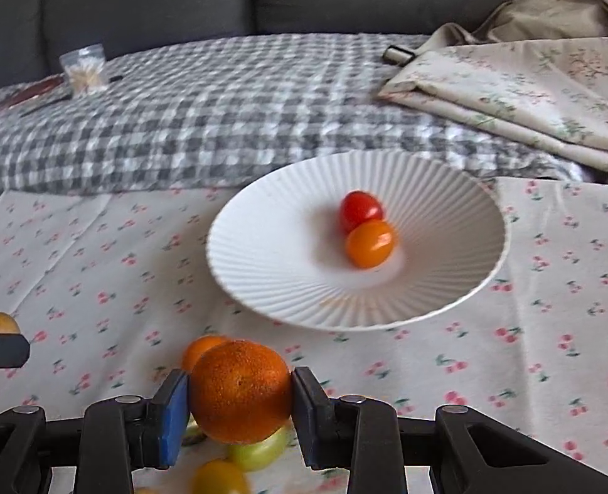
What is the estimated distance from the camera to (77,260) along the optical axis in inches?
16.40

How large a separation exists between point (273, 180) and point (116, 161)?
0.707ft

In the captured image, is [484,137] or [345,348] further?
[484,137]

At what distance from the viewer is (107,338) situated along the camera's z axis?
1.068ft

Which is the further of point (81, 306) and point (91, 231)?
point (91, 231)

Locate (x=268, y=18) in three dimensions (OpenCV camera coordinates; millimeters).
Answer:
(-61, -478, 898)

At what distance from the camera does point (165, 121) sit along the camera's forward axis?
20.26 inches

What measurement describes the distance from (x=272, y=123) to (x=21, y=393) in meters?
0.35

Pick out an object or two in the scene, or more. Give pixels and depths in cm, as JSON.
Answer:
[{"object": "orange tomato", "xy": [370, 244], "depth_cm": 34.1}, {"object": "red tomato", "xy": [361, 208], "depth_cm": 36.3}, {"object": "yellow tomato", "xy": [221, 483], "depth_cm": 20.5}, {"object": "white ribbed plate", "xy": [279, 260], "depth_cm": 35.4}]

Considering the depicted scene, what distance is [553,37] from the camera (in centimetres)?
54.1

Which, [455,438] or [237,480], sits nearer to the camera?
[455,438]

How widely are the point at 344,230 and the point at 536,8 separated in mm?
552

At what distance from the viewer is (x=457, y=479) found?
69 mm

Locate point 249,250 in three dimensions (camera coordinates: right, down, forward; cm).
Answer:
(-4.1, 0.2, 35.2)

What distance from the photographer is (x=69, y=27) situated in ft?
3.25

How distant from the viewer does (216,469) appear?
0.21m

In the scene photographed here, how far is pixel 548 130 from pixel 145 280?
40.5cm

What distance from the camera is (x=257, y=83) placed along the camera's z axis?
561 millimetres
